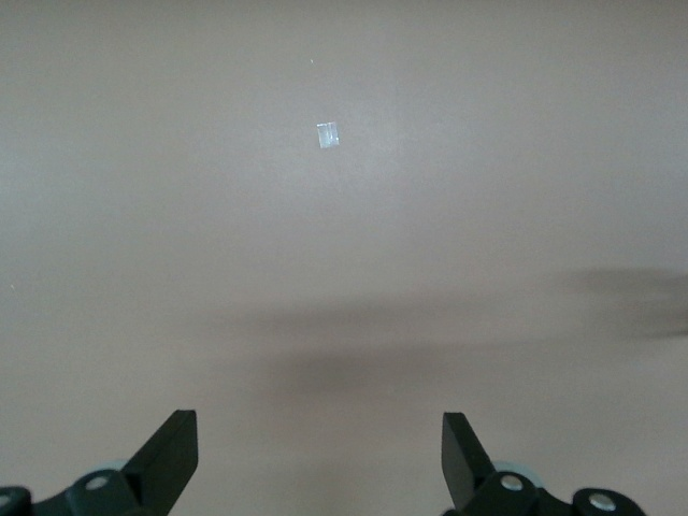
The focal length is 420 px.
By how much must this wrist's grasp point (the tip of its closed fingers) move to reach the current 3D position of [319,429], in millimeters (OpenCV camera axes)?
(-28, 168, 410)

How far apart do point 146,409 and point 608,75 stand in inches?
29.21

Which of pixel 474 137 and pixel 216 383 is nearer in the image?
pixel 474 137

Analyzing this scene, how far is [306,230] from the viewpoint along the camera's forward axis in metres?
0.54

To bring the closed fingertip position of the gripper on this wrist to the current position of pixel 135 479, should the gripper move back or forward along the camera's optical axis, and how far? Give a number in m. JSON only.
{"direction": "back", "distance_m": 0.051}

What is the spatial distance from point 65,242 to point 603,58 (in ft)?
2.37

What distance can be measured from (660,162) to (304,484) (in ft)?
2.08

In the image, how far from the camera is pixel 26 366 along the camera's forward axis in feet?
1.87

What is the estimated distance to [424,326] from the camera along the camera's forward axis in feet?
1.81

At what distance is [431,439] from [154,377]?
0.39 meters

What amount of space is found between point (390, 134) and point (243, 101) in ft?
0.62

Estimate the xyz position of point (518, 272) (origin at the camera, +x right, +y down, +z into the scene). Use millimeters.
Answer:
(223, 13, 542)

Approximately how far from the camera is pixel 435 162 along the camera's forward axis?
0.53 meters

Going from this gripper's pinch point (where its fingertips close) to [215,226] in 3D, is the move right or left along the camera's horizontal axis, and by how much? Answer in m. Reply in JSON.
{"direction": "left", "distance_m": 0.161}

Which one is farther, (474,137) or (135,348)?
(135,348)

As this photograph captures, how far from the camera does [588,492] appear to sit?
0.329 ft

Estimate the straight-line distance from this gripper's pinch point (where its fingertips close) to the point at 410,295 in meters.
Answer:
0.40

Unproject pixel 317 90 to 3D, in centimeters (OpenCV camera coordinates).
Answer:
(-3.7, -21.3, 51.6)

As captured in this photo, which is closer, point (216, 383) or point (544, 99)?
point (544, 99)

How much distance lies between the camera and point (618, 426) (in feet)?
1.86

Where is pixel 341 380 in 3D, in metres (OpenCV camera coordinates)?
(-0.008, 0.159, 0.564)

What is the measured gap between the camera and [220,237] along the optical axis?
1.781 ft

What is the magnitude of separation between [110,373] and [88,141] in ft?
1.02

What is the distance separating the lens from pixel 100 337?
0.56 m

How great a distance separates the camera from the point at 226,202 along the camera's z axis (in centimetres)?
53.7
